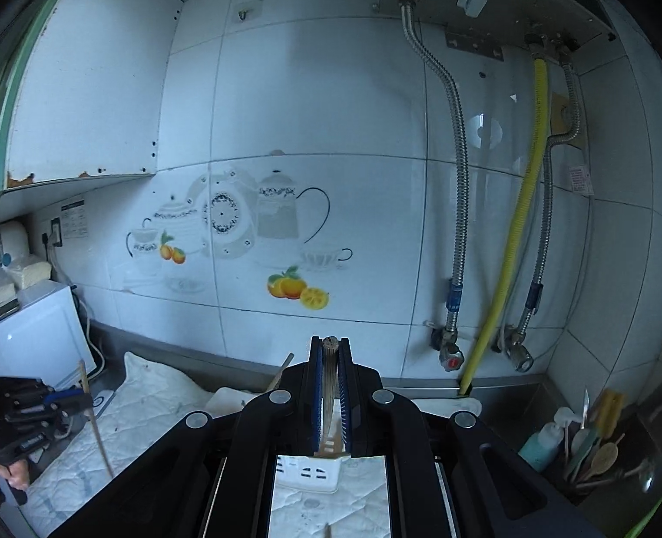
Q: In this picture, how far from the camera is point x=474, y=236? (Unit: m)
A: Depth: 0.351 metres.
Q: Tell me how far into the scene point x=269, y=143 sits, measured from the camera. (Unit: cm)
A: That's 35.6 centimetres.
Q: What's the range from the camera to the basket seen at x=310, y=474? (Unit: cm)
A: Looks like 29.0 centimetres.
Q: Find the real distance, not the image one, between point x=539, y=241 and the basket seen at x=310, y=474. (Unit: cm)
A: Best guess: 48.7 centimetres.
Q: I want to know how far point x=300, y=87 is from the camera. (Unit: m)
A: 0.326 metres or so.
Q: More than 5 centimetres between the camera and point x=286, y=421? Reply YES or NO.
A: YES
